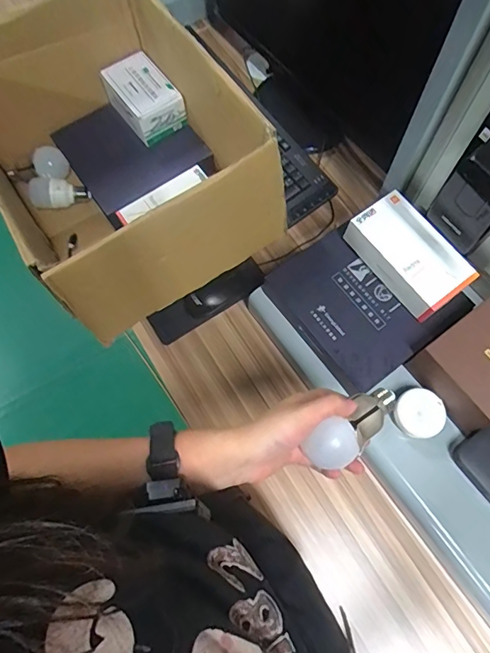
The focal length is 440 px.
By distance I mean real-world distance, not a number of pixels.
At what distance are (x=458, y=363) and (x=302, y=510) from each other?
0.293 meters

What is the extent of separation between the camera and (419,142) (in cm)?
52.8

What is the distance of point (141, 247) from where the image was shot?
0.509m

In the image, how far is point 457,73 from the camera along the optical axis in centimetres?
42.6

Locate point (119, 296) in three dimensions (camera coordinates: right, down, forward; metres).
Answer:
(-0.155, -0.038, 0.554)

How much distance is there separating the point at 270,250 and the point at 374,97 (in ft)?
1.453

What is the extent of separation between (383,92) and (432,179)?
427 millimetres

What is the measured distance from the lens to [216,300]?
710 millimetres

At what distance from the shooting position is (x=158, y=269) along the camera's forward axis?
1.808 feet

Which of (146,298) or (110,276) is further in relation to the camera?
(146,298)

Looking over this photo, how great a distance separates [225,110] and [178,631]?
0.580m

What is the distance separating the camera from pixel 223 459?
1.276ft

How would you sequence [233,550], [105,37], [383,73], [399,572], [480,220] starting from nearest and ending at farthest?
[233,550]
[480,220]
[399,572]
[105,37]
[383,73]

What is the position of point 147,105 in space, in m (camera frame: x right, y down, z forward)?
(-0.161, -0.366, 0.734)

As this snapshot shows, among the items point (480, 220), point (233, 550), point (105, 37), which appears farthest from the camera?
point (105, 37)

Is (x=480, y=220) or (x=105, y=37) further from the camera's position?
(x=105, y=37)

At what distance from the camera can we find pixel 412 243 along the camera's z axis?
558 mm

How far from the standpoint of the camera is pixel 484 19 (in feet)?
1.223

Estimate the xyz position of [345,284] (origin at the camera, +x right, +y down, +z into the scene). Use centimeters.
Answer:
(13.7, -5.7, 59.8)

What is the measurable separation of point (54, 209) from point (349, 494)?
65.3 centimetres

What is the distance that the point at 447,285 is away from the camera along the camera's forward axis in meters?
0.540

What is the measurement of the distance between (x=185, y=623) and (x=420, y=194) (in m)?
0.572
